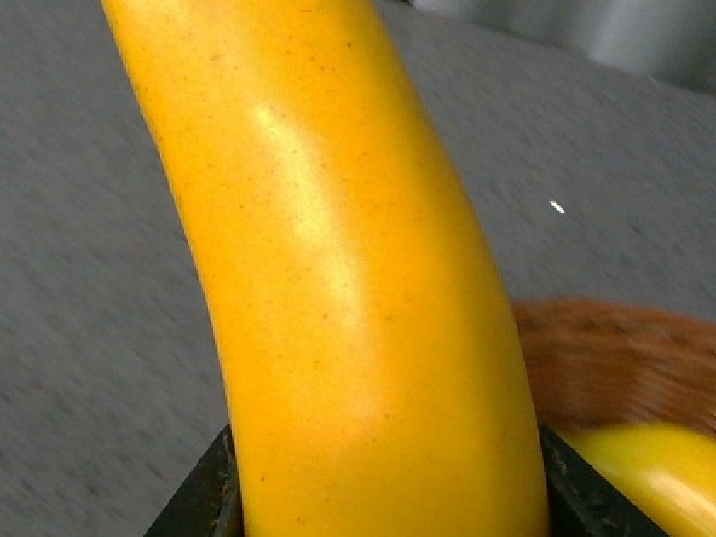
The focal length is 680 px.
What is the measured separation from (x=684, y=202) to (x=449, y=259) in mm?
313

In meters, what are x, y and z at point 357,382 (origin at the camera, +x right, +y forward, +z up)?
(0.000, 0.072, -0.012)

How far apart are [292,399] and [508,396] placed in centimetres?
2.5

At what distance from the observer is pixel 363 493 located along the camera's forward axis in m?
0.070

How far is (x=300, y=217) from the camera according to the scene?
7.7cm

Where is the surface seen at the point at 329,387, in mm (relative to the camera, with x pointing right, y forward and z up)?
(-3, 73, -13)

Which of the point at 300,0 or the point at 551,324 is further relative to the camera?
the point at 551,324

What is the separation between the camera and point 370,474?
7.1 cm

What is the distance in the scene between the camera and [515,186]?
1.158 feet

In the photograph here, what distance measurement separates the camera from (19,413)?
271 mm

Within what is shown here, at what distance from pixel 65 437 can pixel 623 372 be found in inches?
8.43

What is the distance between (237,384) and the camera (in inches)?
3.17

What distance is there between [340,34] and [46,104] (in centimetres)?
34.3

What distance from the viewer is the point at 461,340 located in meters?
0.076

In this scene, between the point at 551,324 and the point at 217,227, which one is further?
the point at 551,324

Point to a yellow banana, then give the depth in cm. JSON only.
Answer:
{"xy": [331, 316], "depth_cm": 7.4}

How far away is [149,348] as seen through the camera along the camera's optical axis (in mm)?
291

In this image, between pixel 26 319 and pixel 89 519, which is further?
pixel 26 319
